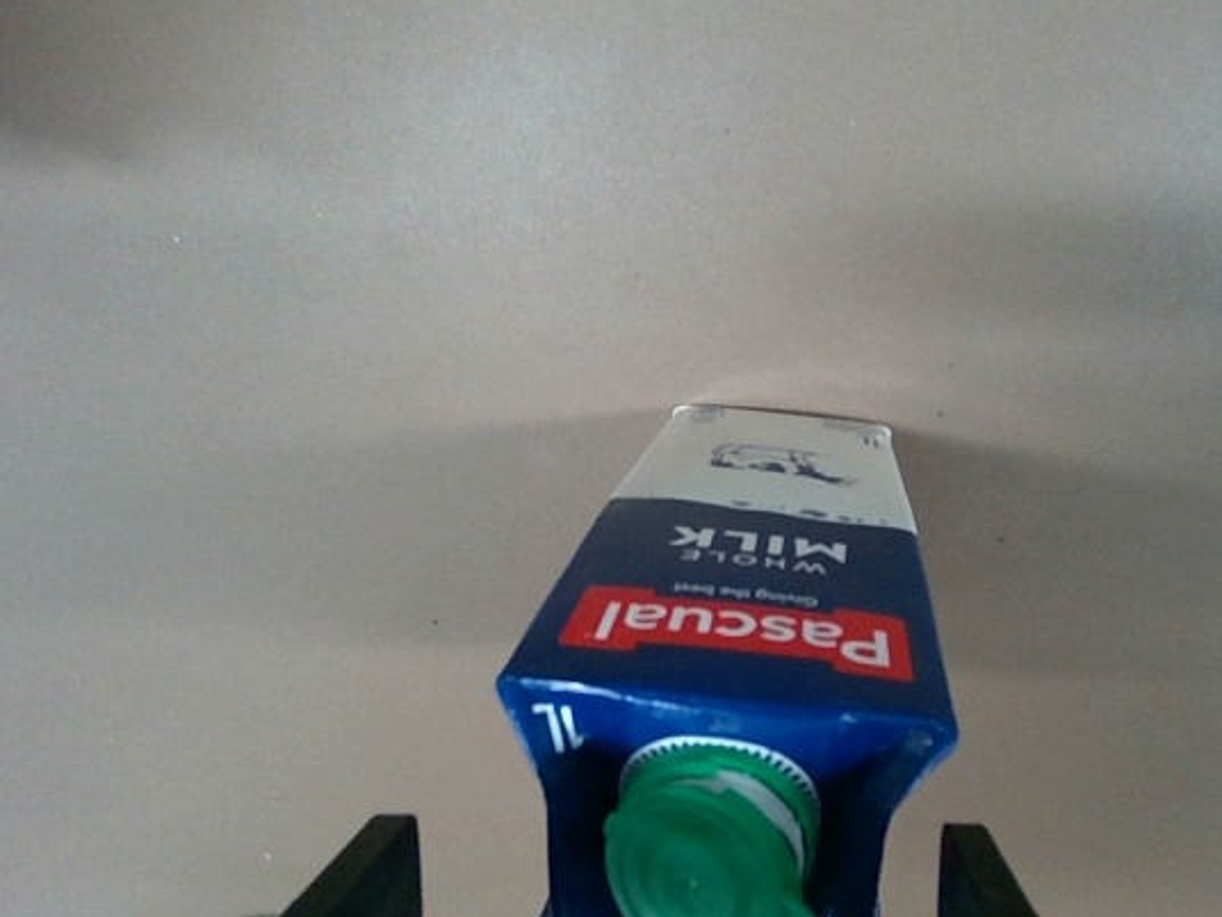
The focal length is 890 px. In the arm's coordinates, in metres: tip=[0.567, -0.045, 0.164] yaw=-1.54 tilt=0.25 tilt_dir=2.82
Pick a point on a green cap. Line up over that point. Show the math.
Green cap: at (703, 881)
Where the gripper would land: (681, 870)
Error right in the image ≈ 0.010 m
Error up in the image ≈ 0.028 m
Image right, in the arm's axes = (cos(yaw), sin(yaw)) = (cos(-1.54), sin(-1.54)) = (0.031, -1.000)
Image up, in the arm's axes = (-sin(yaw), cos(yaw)) = (1.000, 0.031)
Move = error right · image right + error up · image up = 0.010 · (0.031, -1.000) + 0.028 · (1.000, 0.031) = (0.028, -0.009) m
New position = tip + move = (0.567, -0.045) + (0.028, -0.009) = (0.595, -0.054) m
Distance to move = √(0.028² + (-0.009)²) = 0.029 m
Lined up before moving (within 0.02 m)? 0.029 ≥ 0.02, so no
